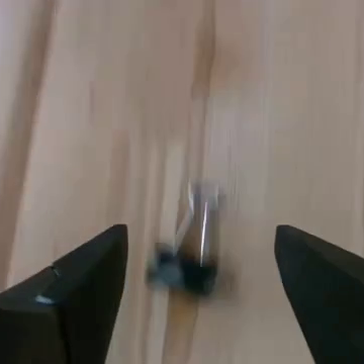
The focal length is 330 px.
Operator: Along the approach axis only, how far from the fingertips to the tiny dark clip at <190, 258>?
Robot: It's 0.055 m.
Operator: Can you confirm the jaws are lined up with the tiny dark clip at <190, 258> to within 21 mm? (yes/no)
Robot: no
